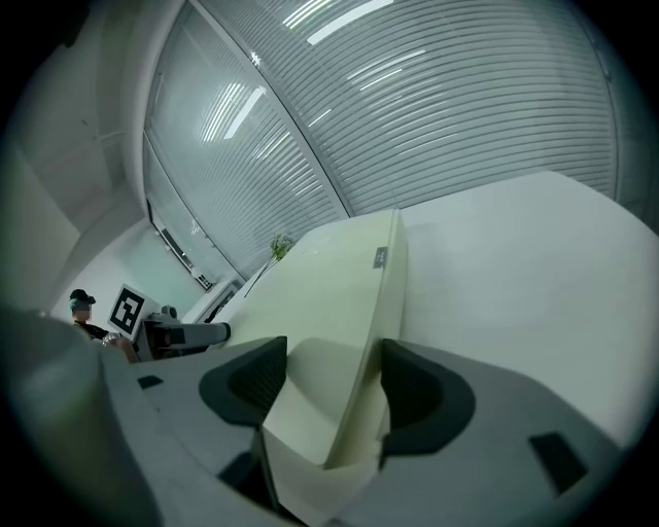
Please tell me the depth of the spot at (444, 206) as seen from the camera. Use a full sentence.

Relative to the camera, the spot at (444, 206) sits at a depth of 31.7 cm.

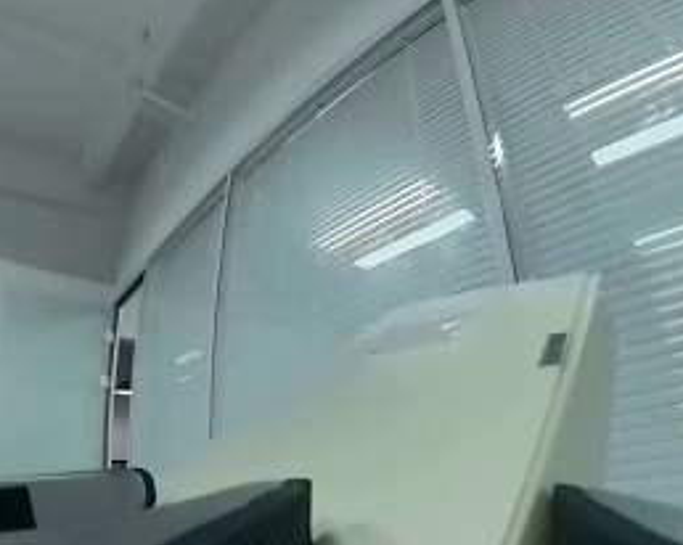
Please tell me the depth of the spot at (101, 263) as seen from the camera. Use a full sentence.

Relative to the camera, the spot at (101, 263) sits at a depth of 305.4 cm.

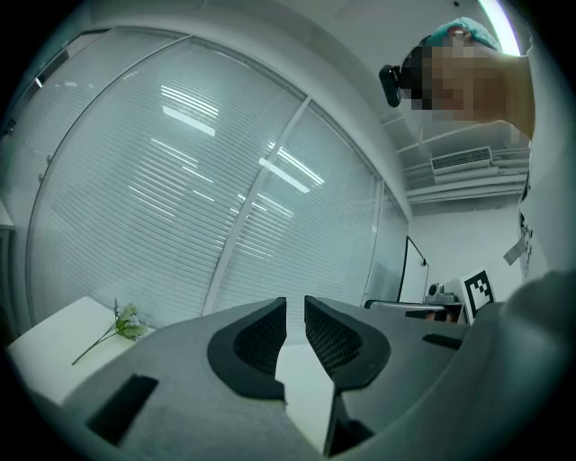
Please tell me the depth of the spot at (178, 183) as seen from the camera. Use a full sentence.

Relative to the camera, the spot at (178, 183) sits at a depth of 42.0 cm.

